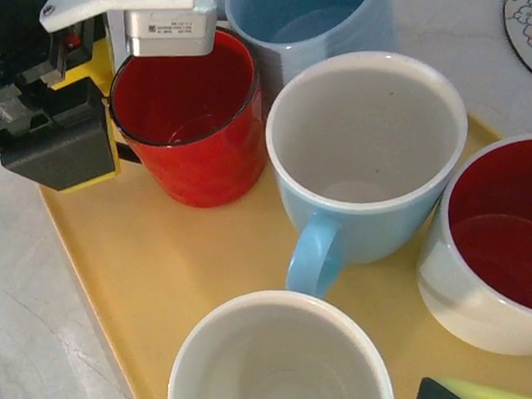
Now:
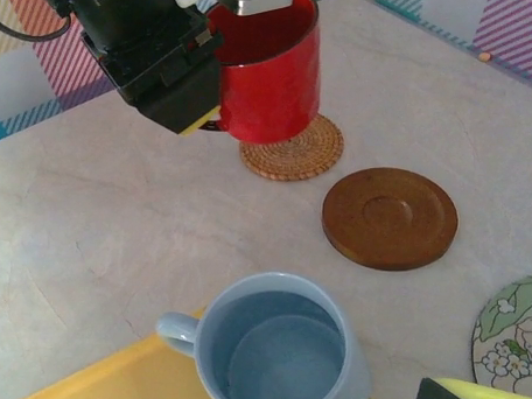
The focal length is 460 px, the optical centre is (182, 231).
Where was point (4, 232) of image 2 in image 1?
hidden
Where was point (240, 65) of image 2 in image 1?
moved
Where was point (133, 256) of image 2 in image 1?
hidden
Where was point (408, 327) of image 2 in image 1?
[437, 6]
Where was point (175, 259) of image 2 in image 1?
hidden
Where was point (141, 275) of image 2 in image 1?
hidden
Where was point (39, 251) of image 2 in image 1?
hidden
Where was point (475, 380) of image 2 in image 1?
[506, 35]
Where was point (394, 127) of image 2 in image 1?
out of view
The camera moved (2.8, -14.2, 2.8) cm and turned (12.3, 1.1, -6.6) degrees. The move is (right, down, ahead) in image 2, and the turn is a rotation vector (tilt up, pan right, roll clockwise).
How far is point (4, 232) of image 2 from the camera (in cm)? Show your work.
Same point in image 1: hidden, so can't triangulate
Depth ≈ 49.3 cm
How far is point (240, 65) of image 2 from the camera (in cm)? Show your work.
Same point in image 1: it moved, so can't triangulate
Depth ≈ 29.1 cm
